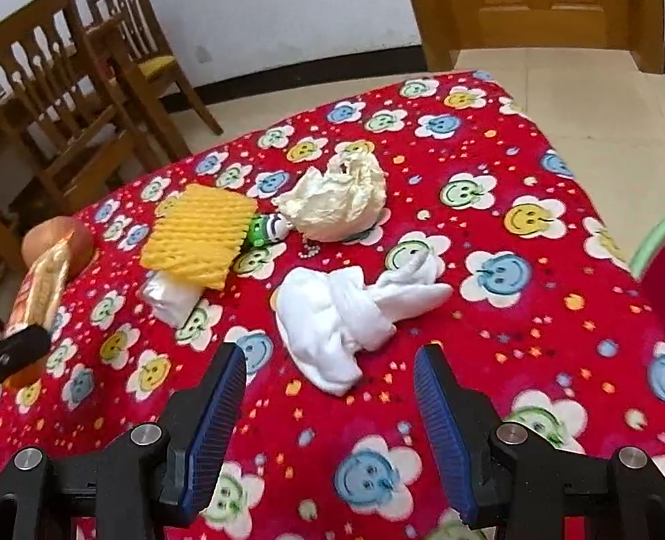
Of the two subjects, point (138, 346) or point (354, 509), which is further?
point (138, 346)

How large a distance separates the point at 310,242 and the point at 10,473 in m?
0.230

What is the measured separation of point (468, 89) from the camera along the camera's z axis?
0.337m

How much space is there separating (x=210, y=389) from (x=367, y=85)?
5.712 ft

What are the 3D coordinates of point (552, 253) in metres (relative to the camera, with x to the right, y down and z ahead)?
(0.118, -0.007, 0.203)

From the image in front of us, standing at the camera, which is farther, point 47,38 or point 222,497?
point 47,38

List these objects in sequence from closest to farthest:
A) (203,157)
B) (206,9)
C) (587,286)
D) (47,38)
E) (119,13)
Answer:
(587,286) < (203,157) < (47,38) < (119,13) < (206,9)

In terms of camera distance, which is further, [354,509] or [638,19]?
[638,19]

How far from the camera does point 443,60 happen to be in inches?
60.29

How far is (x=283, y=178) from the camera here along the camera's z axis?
0.338 m

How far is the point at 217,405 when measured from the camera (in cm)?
9.1

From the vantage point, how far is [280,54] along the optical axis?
1.742 meters

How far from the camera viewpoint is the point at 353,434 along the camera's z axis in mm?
182

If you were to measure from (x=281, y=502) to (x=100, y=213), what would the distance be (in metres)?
0.399

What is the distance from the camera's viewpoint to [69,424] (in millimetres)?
242

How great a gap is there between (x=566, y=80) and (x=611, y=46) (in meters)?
0.387

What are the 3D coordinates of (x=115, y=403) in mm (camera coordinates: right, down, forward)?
(-143, 90, 243)

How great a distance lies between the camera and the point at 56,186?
0.941m

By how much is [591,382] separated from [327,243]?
0.177 metres

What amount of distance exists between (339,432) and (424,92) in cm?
30.6

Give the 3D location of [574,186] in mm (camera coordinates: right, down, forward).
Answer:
(151, -50, 227)

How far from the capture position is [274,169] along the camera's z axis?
354 millimetres

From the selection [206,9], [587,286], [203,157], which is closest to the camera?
[587,286]
